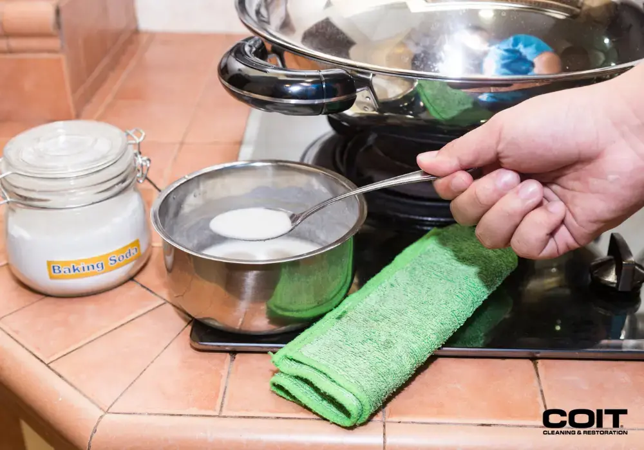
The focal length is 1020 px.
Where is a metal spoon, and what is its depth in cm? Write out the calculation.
Pixel: (331, 201)
Endpoints: (213, 230), (472, 168)
Apparent span = sqrt((472 - 213)**2 + (230 - 168)**2) = 266 px
Real span ~ 17.1 cm
Distance = focal length * real span / apparent span = 1020 * 17.1 / 266 = 65.6 cm
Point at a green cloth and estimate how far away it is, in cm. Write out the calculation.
Pixel: (390, 325)
Endpoints: (293, 400), (510, 250)
Apparent span = sqrt((510 - 293)**2 + (400 - 250)**2) = 264 px
Real span ~ 16.1 cm
Distance = focal length * real span / apparent span = 1020 * 16.1 / 264 = 62.2 cm
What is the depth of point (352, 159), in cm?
82.4
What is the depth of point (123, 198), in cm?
69.0
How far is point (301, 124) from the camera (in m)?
0.89
